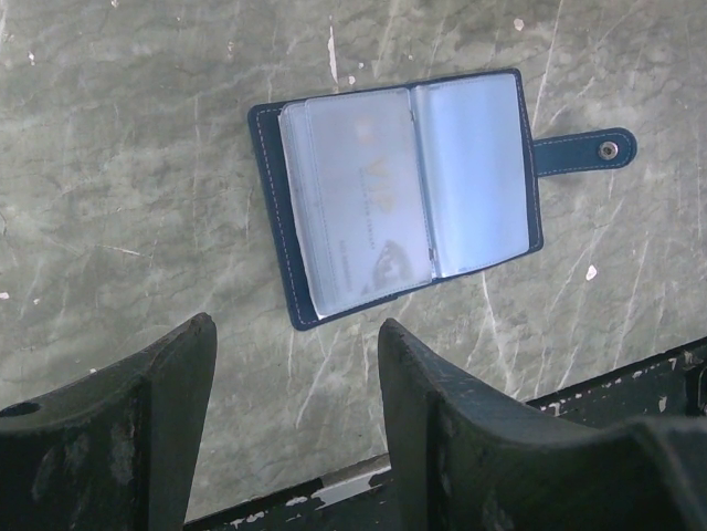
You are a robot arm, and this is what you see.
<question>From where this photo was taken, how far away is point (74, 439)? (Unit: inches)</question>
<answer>2.3 inches.</answer>
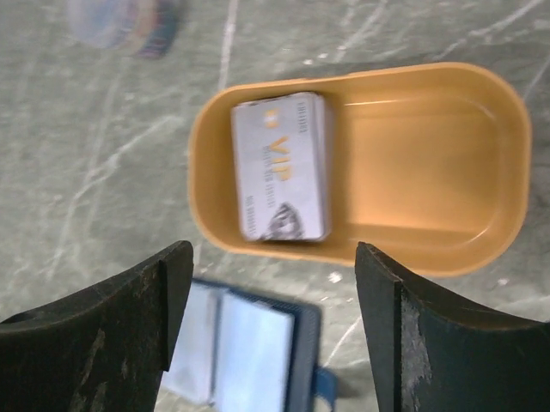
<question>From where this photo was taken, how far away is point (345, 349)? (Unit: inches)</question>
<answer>9.7 inches.</answer>
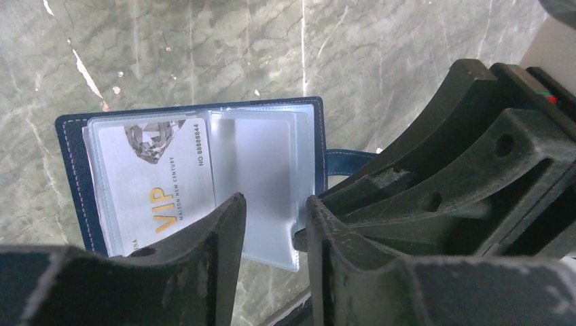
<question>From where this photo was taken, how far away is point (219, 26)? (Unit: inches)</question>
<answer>6.9 inches.</answer>
